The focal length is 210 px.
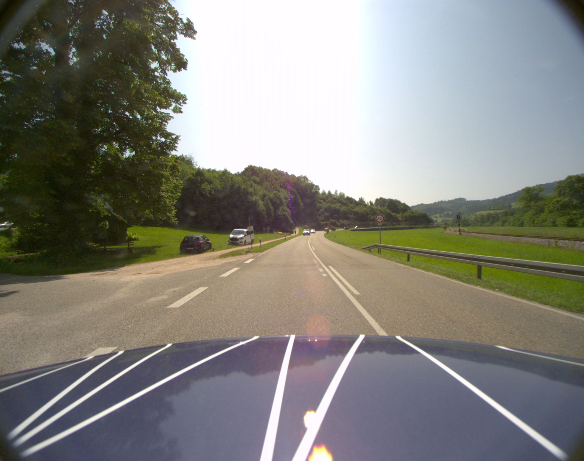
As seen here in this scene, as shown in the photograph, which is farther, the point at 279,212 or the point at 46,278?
the point at 279,212

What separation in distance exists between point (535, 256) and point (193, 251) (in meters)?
24.0

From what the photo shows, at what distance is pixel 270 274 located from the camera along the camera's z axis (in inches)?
324

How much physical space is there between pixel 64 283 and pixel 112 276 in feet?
4.87

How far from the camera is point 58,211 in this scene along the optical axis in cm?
1366

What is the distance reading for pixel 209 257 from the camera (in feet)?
47.3

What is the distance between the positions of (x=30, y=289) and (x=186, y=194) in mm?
53605

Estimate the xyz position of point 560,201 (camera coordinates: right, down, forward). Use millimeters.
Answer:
(84146, -9769, 64506)

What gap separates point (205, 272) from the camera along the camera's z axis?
9.07 metres

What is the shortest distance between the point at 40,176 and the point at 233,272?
13.8 m

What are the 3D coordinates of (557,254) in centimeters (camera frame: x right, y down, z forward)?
(1915, 156, 1483)

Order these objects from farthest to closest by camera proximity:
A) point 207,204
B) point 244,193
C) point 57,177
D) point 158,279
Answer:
point 244,193, point 207,204, point 57,177, point 158,279

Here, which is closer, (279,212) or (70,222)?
(70,222)

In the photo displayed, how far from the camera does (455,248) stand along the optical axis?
754 inches

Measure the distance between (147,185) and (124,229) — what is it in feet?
42.0

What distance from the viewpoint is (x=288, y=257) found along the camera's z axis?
1313 centimetres

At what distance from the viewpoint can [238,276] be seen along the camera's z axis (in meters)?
7.78

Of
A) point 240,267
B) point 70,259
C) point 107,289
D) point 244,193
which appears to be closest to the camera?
point 107,289

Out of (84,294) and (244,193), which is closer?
(84,294)

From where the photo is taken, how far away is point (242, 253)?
14.9m

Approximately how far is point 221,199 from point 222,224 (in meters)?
8.26

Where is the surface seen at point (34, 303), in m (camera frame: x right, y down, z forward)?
(-6.73, 1.84, 5.34)

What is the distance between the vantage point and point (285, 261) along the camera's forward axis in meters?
11.5
